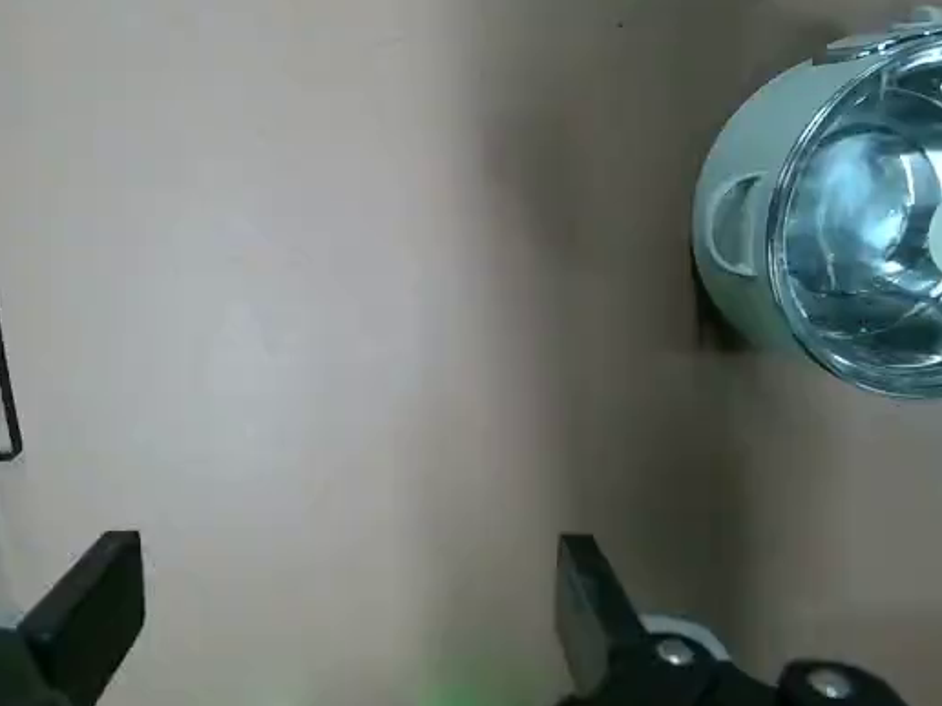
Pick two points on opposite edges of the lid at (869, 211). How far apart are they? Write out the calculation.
True size ≈ 20.9 cm
Edges: (869, 70), (869, 387)
Size in pixels = 387 − 70 = 317 px
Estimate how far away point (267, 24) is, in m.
0.556
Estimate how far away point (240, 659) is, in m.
0.677
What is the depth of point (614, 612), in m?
0.109
